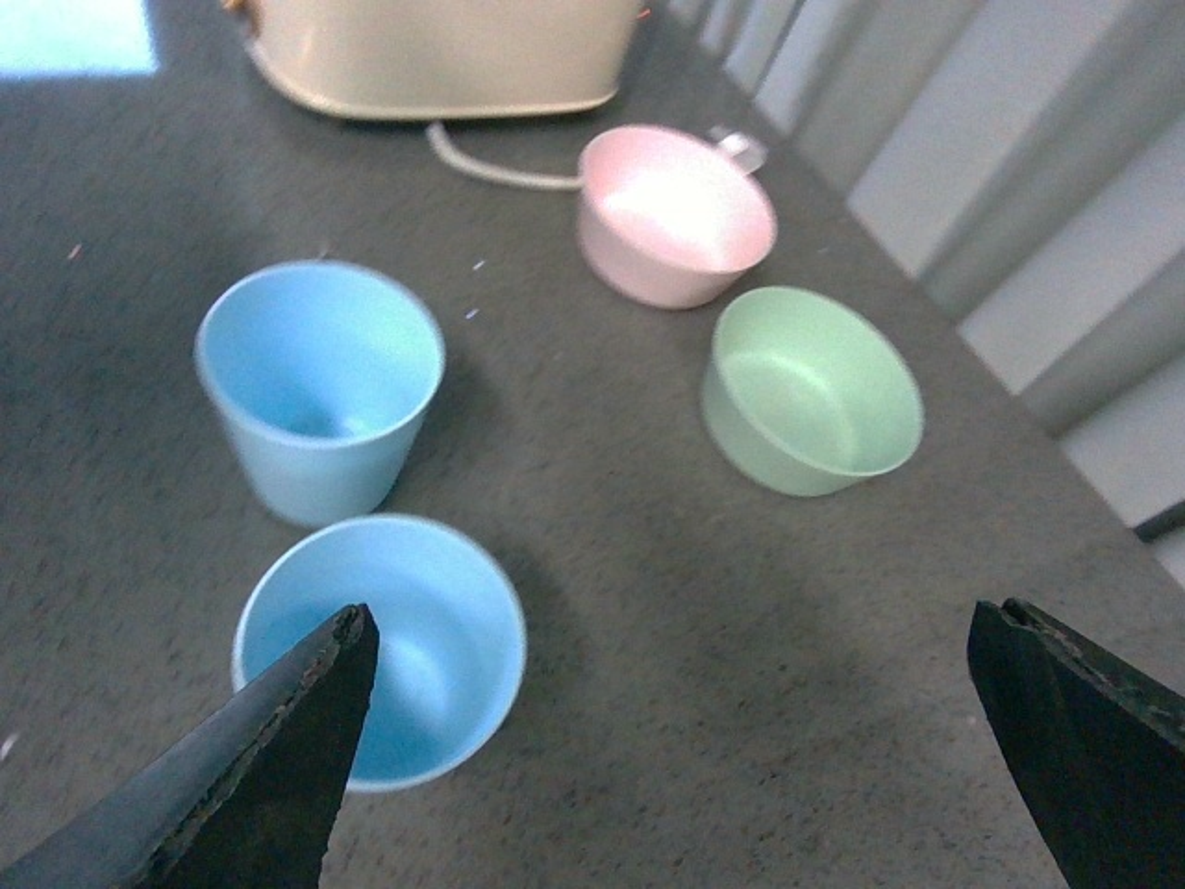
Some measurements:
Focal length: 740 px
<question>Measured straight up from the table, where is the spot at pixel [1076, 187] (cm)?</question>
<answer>10.6 cm</answer>
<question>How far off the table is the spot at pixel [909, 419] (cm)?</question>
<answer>4.4 cm</answer>
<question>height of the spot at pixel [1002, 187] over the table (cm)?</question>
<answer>8.0 cm</answer>
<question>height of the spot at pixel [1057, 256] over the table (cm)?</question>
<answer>8.0 cm</answer>
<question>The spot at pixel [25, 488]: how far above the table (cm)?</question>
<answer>0.0 cm</answer>
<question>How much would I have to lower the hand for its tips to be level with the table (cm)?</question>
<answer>20.1 cm</answer>
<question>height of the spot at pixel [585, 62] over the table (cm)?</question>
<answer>5.0 cm</answer>
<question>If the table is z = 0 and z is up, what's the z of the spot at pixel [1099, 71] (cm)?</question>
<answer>16.0 cm</answer>
